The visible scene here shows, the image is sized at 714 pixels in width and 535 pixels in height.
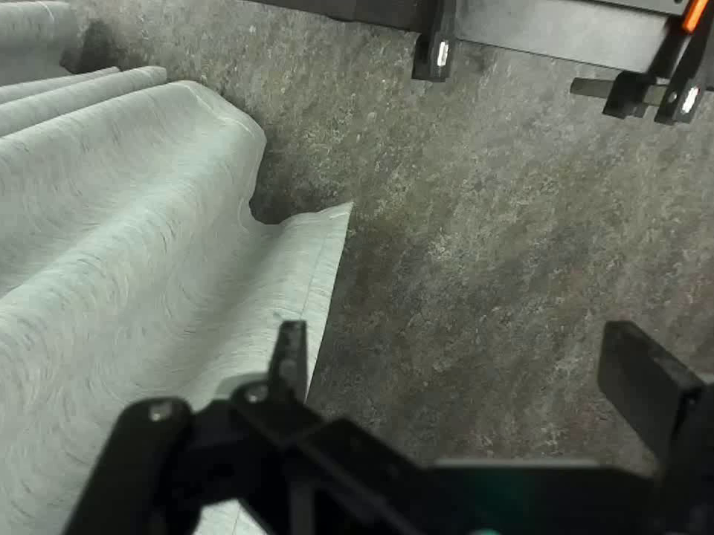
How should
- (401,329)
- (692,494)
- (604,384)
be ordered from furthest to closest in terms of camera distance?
(401,329) → (604,384) → (692,494)

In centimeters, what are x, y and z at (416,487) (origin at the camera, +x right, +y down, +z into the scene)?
(0.9, 3.3, 8.1)

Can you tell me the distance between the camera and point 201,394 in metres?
0.603

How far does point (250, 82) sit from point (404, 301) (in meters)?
0.699

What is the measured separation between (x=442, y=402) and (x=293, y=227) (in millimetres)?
769

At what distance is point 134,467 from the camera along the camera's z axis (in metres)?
0.092

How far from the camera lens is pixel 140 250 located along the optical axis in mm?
616

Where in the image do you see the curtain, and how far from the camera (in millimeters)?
(91, 260), 539 millimeters

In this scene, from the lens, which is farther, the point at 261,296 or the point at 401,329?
the point at 401,329

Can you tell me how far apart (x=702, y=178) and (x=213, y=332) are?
124.7cm

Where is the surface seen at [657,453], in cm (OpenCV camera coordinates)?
(7.2, 4.5, 13.2)

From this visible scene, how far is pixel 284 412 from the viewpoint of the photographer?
0.109 metres

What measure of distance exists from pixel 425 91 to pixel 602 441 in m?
1.178

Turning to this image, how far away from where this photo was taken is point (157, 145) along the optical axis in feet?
3.067

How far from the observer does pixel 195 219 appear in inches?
31.07

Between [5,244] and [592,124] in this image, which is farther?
[592,124]

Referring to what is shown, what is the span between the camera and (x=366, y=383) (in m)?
1.631

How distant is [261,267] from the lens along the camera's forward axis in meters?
1.036
